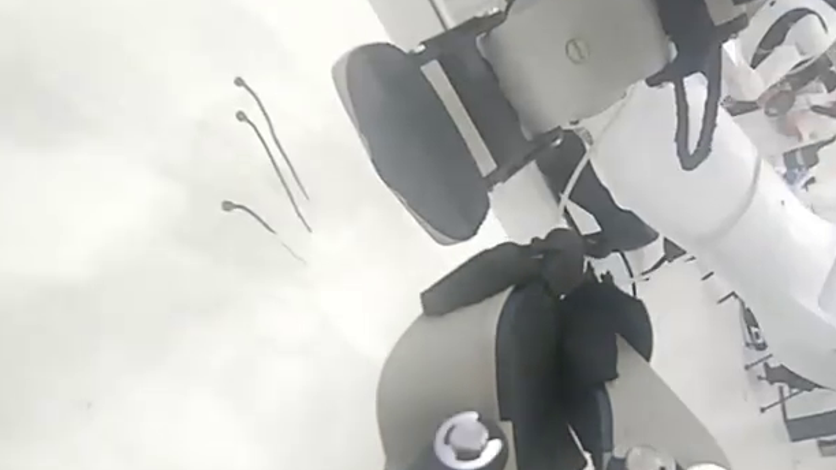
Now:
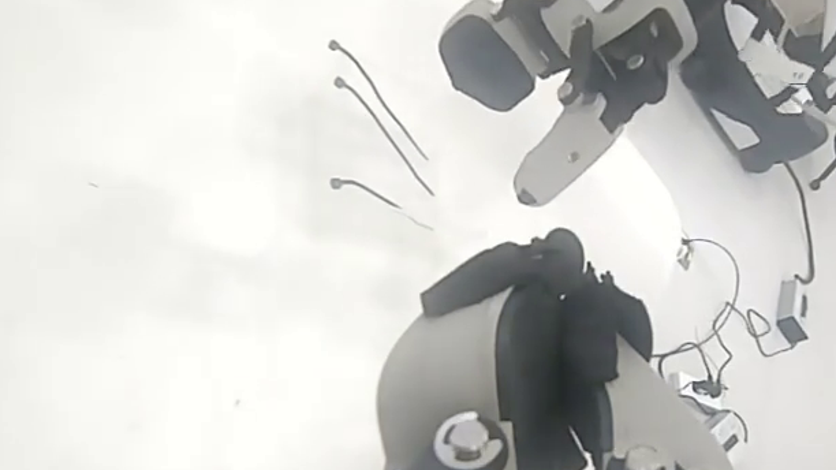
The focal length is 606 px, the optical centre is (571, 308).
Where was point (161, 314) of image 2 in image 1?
[29, 311]
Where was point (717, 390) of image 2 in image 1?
hidden
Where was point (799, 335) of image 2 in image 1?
hidden
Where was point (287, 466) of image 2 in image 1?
out of view
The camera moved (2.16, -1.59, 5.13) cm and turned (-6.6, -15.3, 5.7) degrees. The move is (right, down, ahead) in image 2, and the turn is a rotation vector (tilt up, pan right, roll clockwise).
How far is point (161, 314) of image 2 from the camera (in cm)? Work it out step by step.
Match in image 1: (29, 311)
Lens distortion: small
Without the rotation = (29, 311) rotated by (6.6, 15.3, -5.7) degrees = (267, 284)
Shift in x = 267 - 161 = 106 px
Pixels from centre = 267 - 571 = -304 px
Depth = (focal length × move right - pixels from centre × move ahead) / shift = (606 × 2.16 - (-304) × 5.13) / 106 = (1308.96 - (-1559.52)) / 106 = 2868.48 / 106 = 27.1 cm
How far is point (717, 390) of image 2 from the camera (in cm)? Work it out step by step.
Match in image 1: hidden, so can't triangulate
Estimated depth ≈ 193.9 cm
